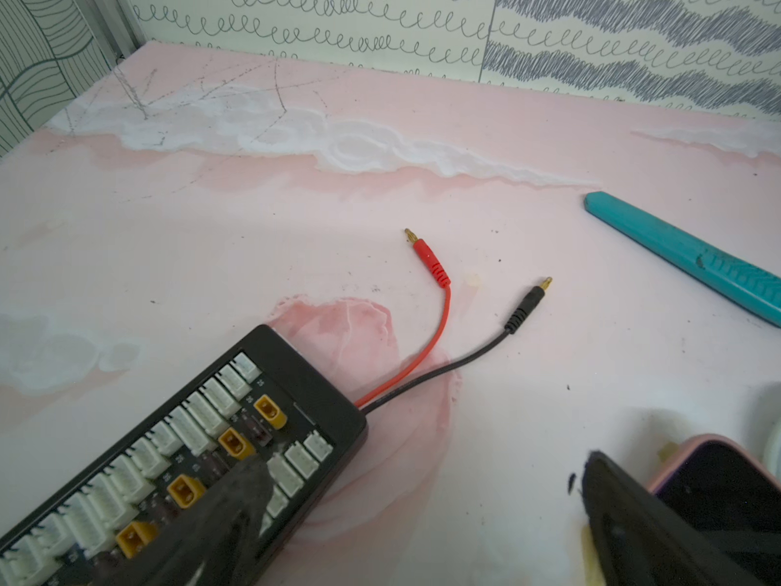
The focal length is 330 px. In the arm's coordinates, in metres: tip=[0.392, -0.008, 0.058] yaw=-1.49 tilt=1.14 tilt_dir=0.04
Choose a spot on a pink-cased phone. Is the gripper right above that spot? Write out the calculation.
Pink-cased phone: pixel (686, 450)
Where the gripper would land: (414, 497)
Offset right in the picture: about 0.114 m
Offset up in the picture: about 0.015 m
Picture right, in the arm's axes = (cos(yaw), sin(yaw)) = (cos(-1.49), sin(-1.49)) = (0.081, -0.997)
Picture up, in the arm's axes = (-sin(yaw), cos(yaw)) = (0.997, 0.081)
Move = offset right * picture right + offset up * picture up = 0.114 * (0.081, -0.997) + 0.015 * (0.997, 0.081) = (0.024, -0.112) m
New position = tip + move = (0.392, -0.008) + (0.024, -0.112) = (0.416, -0.120) m
Length of the move = sqrt(0.024^2 + (-0.112)^2) = 0.115 m
Lined up (within 0.02 m)? 0.115 >= 0.02, so no
